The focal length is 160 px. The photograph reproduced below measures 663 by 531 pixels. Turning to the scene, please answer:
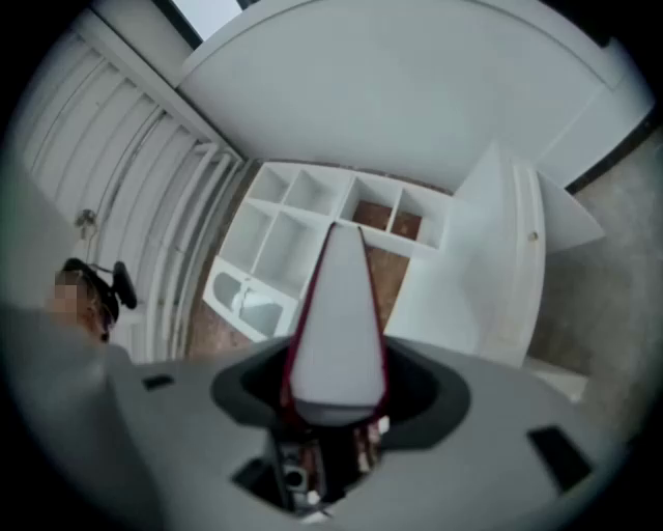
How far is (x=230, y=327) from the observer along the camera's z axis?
1055 mm

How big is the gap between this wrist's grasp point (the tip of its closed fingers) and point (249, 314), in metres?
0.778

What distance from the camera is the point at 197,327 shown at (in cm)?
114.3

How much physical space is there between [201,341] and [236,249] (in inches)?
41.76

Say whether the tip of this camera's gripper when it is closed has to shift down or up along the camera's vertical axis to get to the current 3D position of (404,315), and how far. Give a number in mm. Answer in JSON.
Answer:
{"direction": "down", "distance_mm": 196}

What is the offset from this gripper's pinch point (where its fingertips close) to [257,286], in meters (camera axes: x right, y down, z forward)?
(-0.357, 0.059, 0.585)

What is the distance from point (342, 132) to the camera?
78.1 centimetres

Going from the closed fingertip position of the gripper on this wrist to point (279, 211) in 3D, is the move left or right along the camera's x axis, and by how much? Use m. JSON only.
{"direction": "left", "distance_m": 0.277}

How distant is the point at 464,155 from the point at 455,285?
28.98 inches

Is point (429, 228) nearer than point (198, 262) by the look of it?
Yes

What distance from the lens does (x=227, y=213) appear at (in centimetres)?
126.5

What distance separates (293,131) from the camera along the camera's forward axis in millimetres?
870

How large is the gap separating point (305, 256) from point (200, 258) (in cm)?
112.8

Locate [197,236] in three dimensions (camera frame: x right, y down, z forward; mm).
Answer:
(-1215, -232, 1115)

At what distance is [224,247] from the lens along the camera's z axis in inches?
31.86

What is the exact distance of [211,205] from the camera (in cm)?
114.2

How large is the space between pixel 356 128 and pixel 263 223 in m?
0.838

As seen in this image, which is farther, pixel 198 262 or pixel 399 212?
pixel 198 262

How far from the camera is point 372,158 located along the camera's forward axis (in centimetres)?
91.2

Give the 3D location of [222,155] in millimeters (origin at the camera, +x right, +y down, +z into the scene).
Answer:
(-980, -946, 1028)

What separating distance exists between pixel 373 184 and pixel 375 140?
34.1 cm

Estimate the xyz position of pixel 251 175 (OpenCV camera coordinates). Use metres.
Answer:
(-0.799, -0.842, 1.286)

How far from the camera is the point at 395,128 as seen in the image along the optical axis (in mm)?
632

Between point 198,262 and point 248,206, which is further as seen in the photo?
point 198,262

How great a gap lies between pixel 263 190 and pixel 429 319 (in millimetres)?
1121
